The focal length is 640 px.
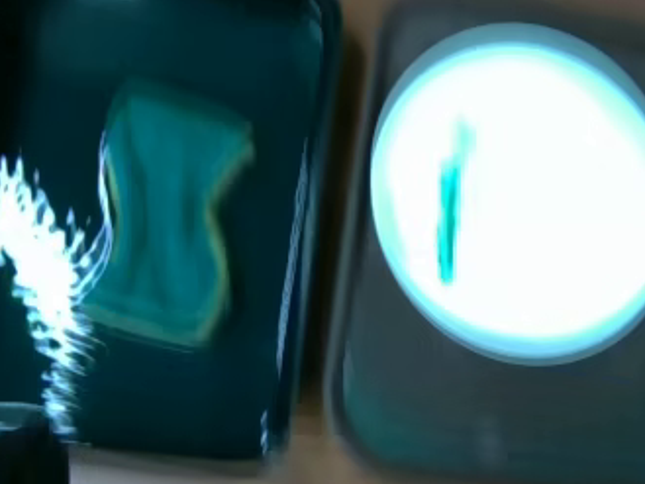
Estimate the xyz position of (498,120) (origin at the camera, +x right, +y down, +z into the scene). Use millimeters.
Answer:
(110, -75, 384)

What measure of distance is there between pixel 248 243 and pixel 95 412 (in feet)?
0.384

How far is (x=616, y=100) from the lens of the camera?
1.225 feet

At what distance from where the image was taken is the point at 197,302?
34.2 centimetres

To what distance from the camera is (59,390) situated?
0.343 meters

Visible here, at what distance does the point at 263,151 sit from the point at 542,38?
0.638ft

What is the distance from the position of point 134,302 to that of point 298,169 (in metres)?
0.116

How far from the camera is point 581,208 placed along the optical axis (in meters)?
0.379

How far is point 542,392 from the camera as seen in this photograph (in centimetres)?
36.4

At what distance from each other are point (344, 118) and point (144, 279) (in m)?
0.147

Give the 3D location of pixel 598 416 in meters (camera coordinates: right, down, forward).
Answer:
(0.164, 0.103, 0.365)

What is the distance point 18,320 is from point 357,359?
18.0 cm

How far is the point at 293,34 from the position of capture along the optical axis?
38.4 cm

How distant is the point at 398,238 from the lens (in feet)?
1.197

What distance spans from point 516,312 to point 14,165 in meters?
0.293

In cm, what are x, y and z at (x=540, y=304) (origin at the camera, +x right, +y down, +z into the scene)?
(13.0, 3.7, 36.9)

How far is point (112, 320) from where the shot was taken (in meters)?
0.350

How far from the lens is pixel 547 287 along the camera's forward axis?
37.1 centimetres

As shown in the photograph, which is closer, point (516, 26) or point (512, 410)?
point (512, 410)

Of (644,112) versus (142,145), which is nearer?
(142,145)
